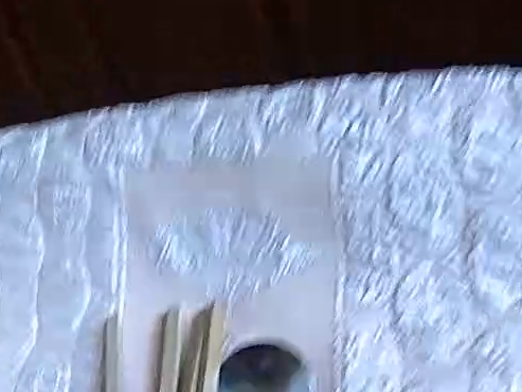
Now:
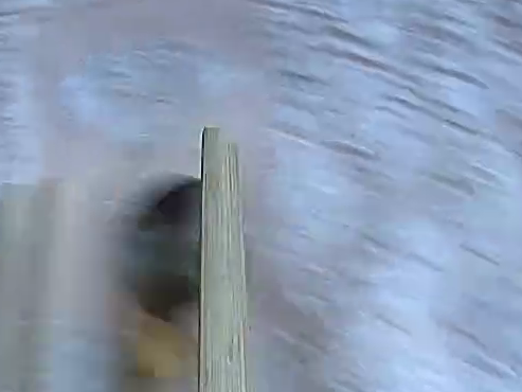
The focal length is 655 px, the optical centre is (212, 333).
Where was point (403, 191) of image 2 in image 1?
[442, 367]
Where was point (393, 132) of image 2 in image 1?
[437, 315]
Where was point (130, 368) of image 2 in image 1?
out of view
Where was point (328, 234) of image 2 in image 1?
out of view
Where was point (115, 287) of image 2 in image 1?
out of view
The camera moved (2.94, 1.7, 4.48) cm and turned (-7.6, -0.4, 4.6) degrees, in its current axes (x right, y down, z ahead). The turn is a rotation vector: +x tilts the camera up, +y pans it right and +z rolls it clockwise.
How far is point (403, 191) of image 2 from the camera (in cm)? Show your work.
Same point in image 1: (442, 367)
Lens distortion: too large to triangulate
Depth by eye: about 18.2 cm
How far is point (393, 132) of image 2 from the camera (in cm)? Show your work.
Same point in image 1: (437, 315)
Lens distortion: too large to triangulate
Depth by eye: about 19.1 cm
